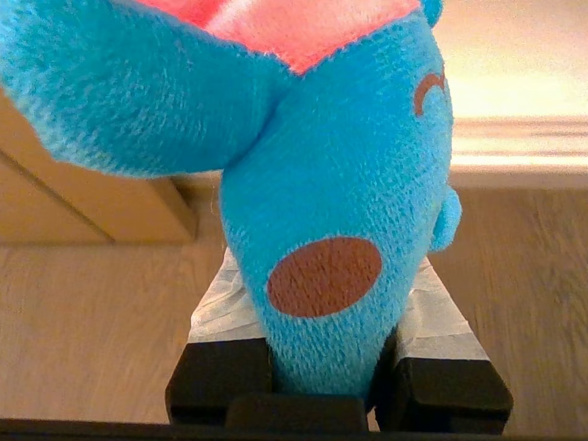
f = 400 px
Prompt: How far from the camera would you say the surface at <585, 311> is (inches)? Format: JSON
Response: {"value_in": 27.0}

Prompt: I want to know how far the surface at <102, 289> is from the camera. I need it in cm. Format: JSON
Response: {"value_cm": 74.2}

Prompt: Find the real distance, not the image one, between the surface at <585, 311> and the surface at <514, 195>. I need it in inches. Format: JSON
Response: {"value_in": 9.2}

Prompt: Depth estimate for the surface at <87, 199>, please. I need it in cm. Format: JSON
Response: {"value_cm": 59.0}

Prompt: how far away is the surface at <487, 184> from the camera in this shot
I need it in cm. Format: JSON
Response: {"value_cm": 78.1}

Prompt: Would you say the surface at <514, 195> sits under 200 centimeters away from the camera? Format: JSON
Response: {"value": true}

